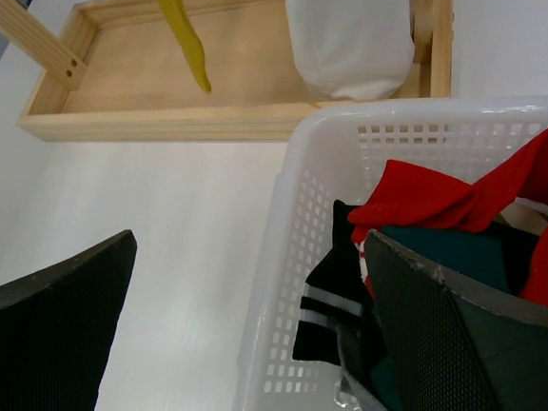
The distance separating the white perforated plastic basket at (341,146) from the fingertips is 18 centimeters.
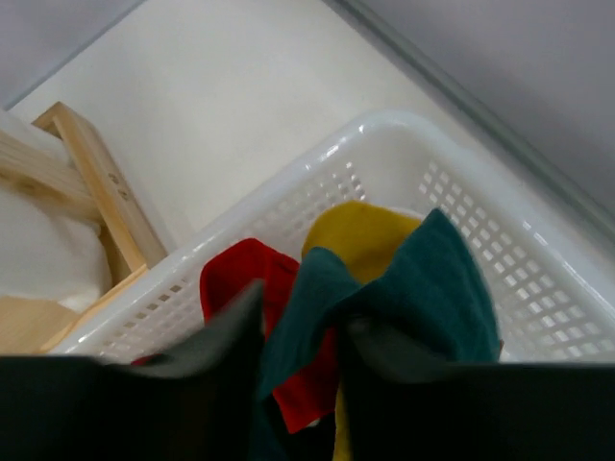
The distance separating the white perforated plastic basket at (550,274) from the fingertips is 15 centimeters.
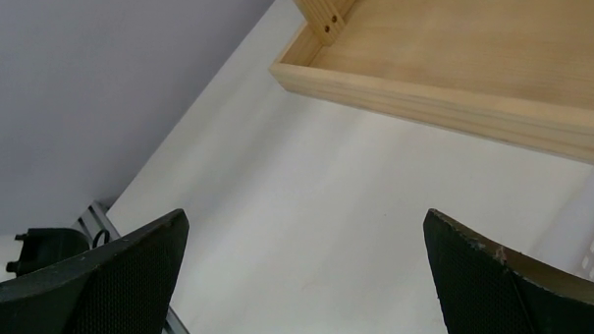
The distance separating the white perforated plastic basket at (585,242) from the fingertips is 16 centimeters.
